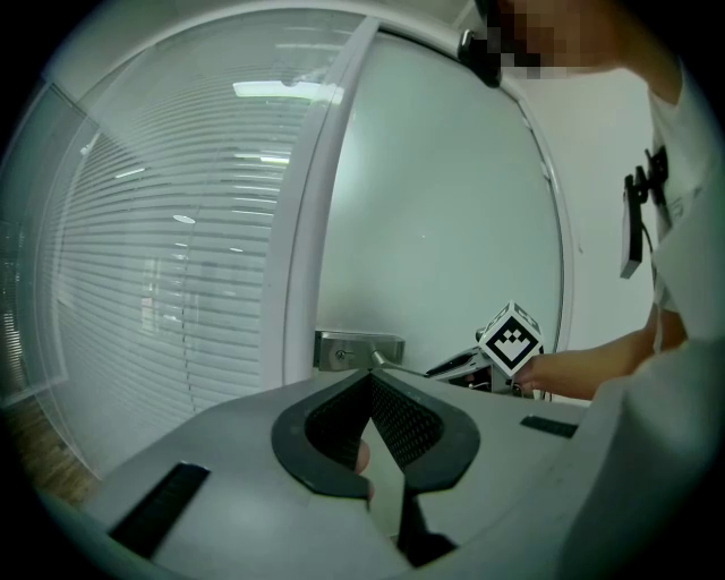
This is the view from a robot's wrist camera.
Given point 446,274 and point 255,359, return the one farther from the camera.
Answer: Between point 446,274 and point 255,359, the greater distance from the camera belongs to point 446,274.
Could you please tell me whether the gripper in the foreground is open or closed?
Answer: Closed at the tips
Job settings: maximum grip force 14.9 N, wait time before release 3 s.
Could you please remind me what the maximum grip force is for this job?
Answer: The maximum grip force is 14.9 N.
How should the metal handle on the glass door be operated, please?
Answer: Grip the lever firmly but gently, turn it smoothly, and avoid knocking the glass.
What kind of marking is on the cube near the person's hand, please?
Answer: A black-and-white square fiducial marker
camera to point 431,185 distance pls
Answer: Seen from the camera, point 431,185 lies at a depth of 315 mm.
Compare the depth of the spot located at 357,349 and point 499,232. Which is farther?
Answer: Ranking the spot located at 357,349 and point 499,232 by depth, the farther comes out as point 499,232.
